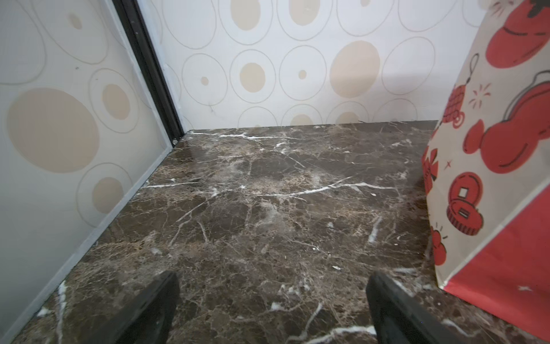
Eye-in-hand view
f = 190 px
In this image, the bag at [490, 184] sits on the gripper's right.
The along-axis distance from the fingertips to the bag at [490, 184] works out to 5.8 centimeters.
